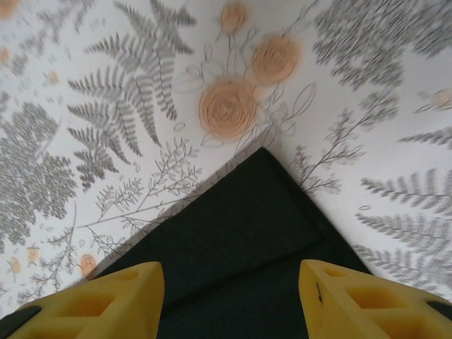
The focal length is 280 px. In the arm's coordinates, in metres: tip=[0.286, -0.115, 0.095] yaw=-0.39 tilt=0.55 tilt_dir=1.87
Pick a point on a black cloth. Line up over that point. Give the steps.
Black cloth: pixel (231, 252)
Spot straight below the gripper: (276, 225)
Gap right in the image ≈ -0.029 m
Gap up in the image ≈ -0.019 m
Image right, in the arm's axes = (cos(yaw), sin(yaw)) = (cos(-0.39), sin(-0.39)) = (0.925, -0.380)
Image up, in the arm's axes = (-sin(yaw), cos(yaw)) = (0.380, 0.925)
Move = gap right · image right + gap up · image up = -0.029 · (0.925, -0.380) + (-0.019) · (0.380, 0.925) = (-0.034, -0.007) m
Goal = tip + move = (0.286, -0.115) + (-0.034, -0.007) = (0.252, -0.122) m
Length of the move = √((-0.034)² + (-0.007)²) = 0.035 m
Lined up before the move (within 0.02 m)? 0.035 ≥ 0.02, so no
